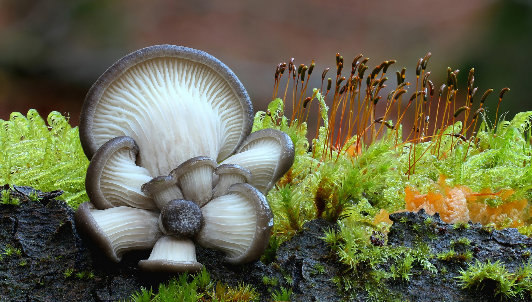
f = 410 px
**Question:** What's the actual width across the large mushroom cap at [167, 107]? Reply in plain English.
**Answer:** That'd be about 0.038 metres.

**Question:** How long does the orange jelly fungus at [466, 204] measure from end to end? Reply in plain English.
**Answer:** Probably 0.037 metres.

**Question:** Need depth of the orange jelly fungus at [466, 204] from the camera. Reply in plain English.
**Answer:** Somewhere near 0.102 metres.

